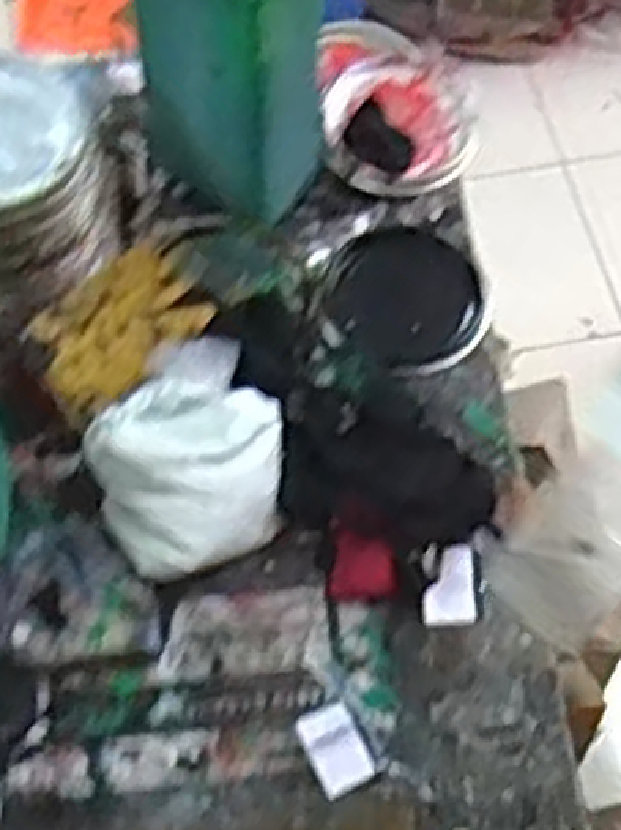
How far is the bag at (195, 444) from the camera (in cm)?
67.2
